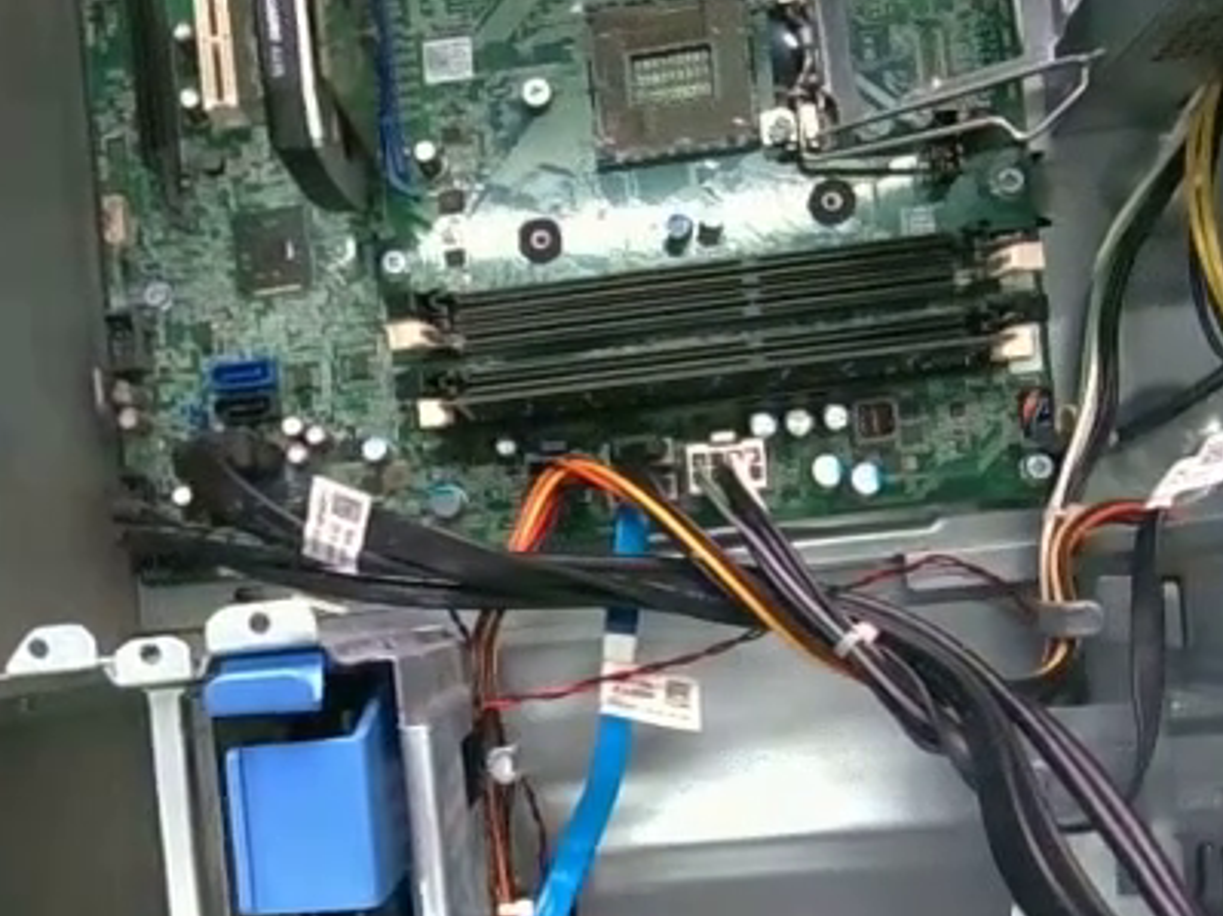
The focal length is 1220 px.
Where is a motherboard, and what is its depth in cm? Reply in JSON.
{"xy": [504, 170], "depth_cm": 32.1}
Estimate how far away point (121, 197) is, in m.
0.331
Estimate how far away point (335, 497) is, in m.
0.251
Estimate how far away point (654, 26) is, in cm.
31.4
